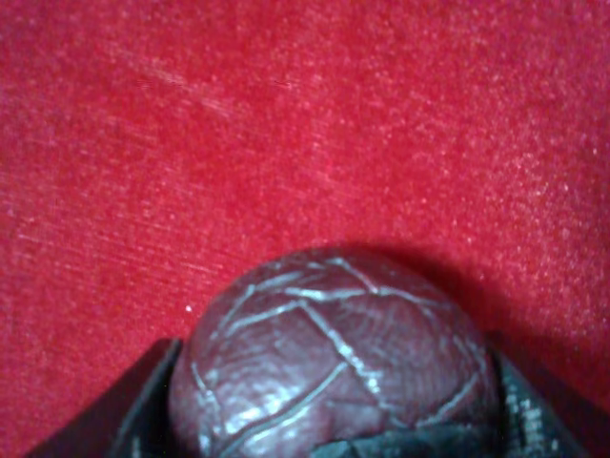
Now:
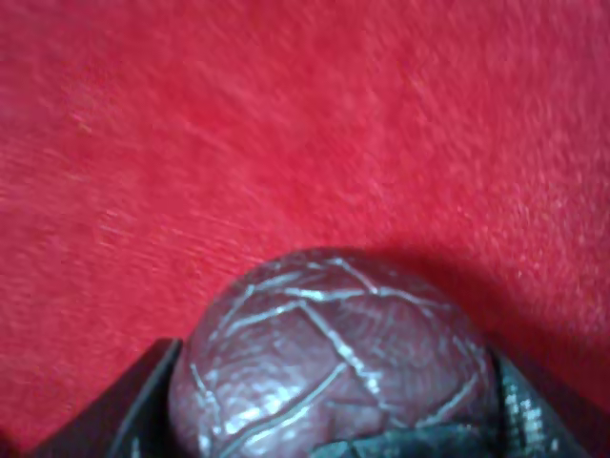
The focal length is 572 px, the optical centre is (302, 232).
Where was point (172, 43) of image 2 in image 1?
[82, 21]
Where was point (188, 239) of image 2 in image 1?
[120, 246]
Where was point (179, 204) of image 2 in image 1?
[106, 207]
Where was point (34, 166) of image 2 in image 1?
out of view
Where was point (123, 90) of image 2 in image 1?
[31, 78]
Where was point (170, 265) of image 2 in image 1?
[102, 276]
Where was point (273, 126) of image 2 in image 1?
[205, 114]
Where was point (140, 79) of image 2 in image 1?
[49, 65]
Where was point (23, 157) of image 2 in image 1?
out of view
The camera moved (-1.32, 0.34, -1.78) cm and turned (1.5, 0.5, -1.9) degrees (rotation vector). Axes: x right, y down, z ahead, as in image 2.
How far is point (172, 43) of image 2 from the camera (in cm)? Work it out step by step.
Same point in image 1: (82, 21)
Lens distortion: small
Without the rotation = (82, 21) rotated by (-1.5, -0.5, 1.9) degrees = (85, 30)
Parallax in x = 85 - 172 = -87 px
Pixels from centre = 85 - 302 = -217 px
Depth = (focal length × move right - pixels from centre × move ahead) / parallax = (572 × (-1.32) - (-217) × (-1.78)) / (-87) = (-755.04 - 386.26) / (-87) = -1141.3 / (-87) = 13.1 cm
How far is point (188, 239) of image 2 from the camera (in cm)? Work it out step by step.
Same point in image 1: (120, 246)
Lens distortion: small
Without the rotation = (120, 246) rotated by (-1.5, -0.5, 1.9) degrees = (114, 255)
Parallax in x = 114 - 188 = -74 px
Pixels from centre = 114 - 302 = -188 px
Depth = (focal length × move right - pixels from centre × move ahead) / parallax = (572 × (-1.32) - (-188) × (-1.78)) / (-74) = (-755.04 - 334.64) / (-74) = -1089.68 / (-74) = 14.7 cm
